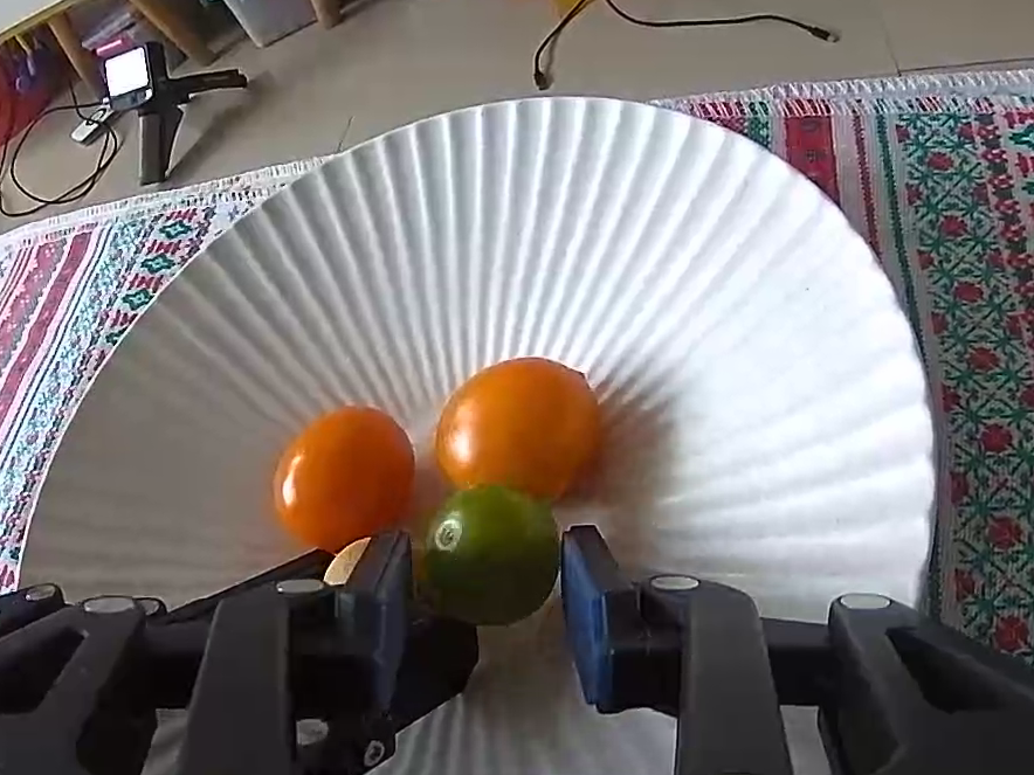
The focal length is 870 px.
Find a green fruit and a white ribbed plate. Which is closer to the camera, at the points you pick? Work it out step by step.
Green fruit: pixel (490, 551), depth ≈ 13.0 cm
White ribbed plate: pixel (634, 244), depth ≈ 19.7 cm
Comparison: 13.0 < 19.7
Answer: green fruit
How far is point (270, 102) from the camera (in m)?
1.066
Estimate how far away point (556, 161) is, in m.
0.214
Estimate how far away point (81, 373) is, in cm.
29.7
